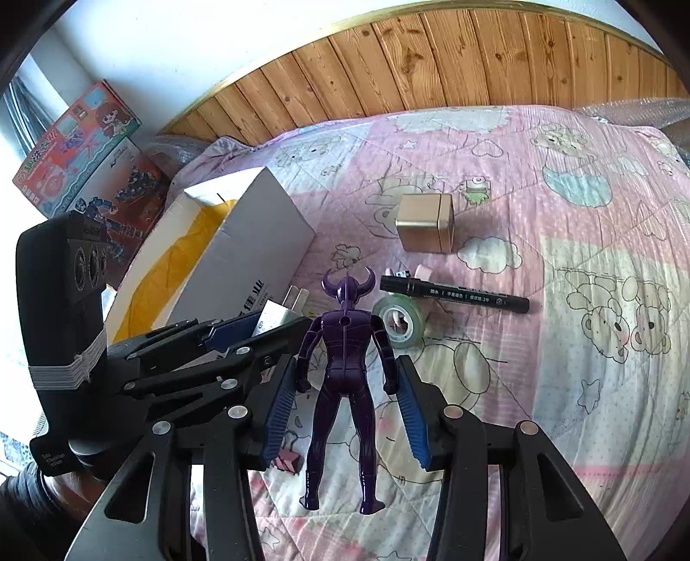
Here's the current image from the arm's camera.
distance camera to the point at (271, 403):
3.2 in.
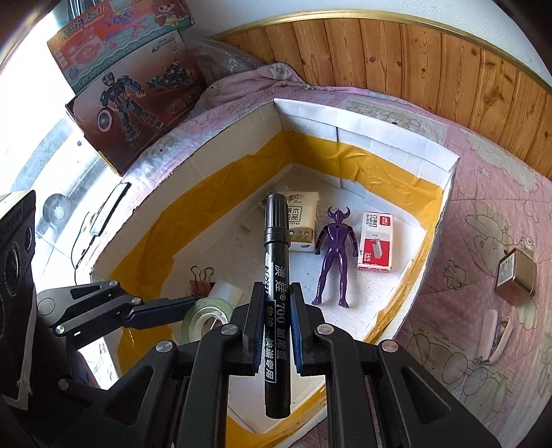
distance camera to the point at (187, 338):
5.1 in.
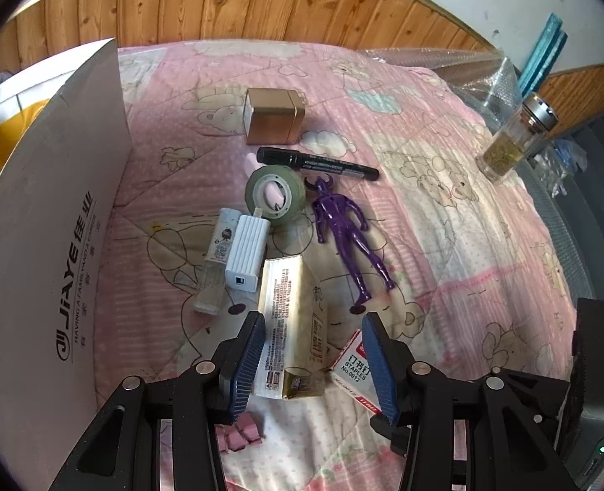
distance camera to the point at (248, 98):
8.5 in.
